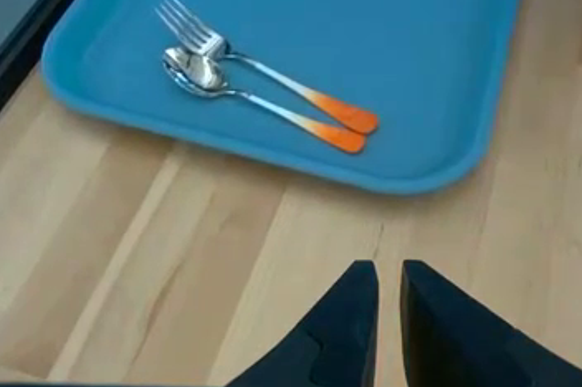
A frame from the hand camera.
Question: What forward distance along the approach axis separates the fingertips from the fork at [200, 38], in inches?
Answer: I'd say 14.5 in.

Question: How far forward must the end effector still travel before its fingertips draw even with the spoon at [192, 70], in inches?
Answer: Around 12.7 in forward.

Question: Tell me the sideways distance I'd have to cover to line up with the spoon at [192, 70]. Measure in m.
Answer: Maybe 0.122 m to the left.

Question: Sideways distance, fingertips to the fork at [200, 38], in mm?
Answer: From here, 124 mm to the left.

